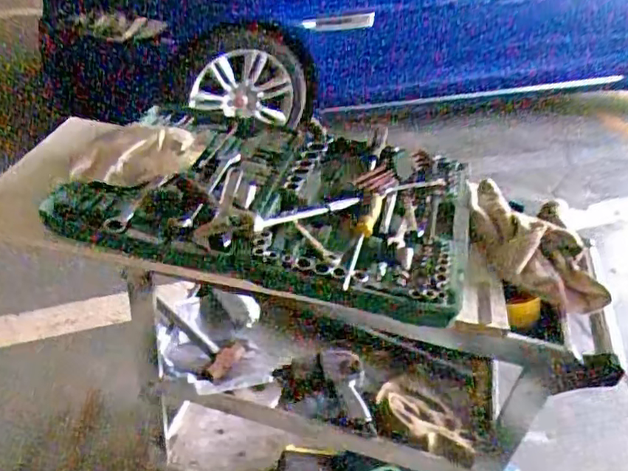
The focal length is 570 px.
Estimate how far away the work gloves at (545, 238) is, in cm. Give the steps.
Edge pixels: (486, 178), (574, 312)
Physical size: about 26.2 cm
Apparent size = sqrt((574 - 486)^2 + (312 - 178)^2) = 160 px
Distance from the camera = focal length * physical size / apparent size = 570 * 26.2 / 160 = 93.3 cm
